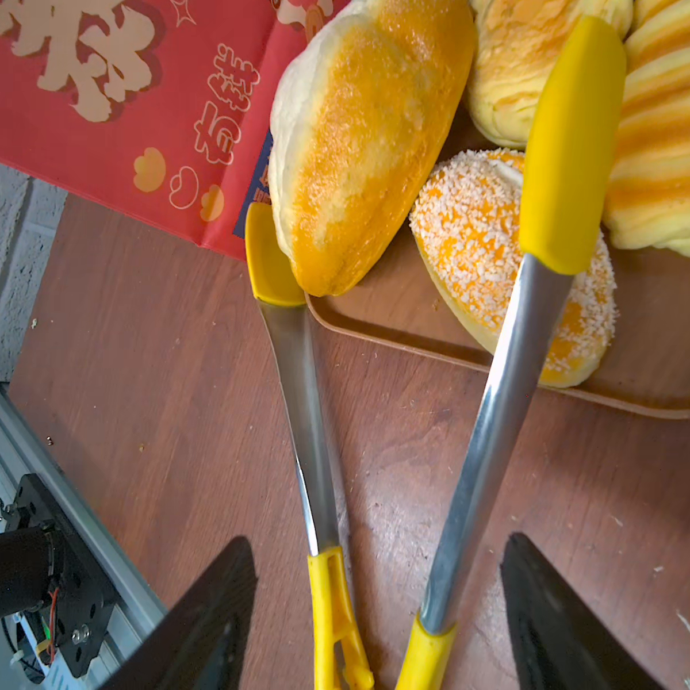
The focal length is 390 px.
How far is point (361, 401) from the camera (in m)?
0.222
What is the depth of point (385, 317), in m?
0.222
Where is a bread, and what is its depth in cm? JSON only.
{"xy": [367, 99], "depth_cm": 15.2}
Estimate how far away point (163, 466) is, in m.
0.304
